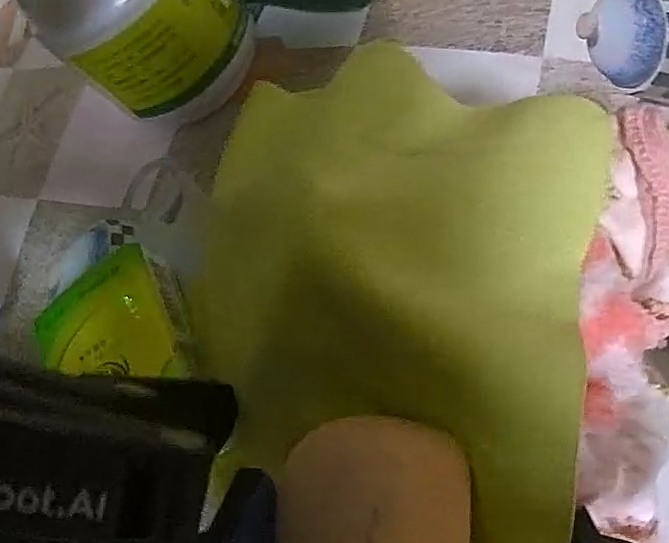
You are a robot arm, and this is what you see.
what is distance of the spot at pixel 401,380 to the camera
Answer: Looks like 4.0 in.
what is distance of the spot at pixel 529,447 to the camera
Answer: Looks like 3.6 in.
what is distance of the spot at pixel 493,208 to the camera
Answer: Looks like 4.0 in.
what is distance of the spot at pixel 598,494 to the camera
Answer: Looks like 4.4 in.
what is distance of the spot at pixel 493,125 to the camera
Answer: Looks like 4.6 in.
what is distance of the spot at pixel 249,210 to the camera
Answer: Looks like 5.2 in.
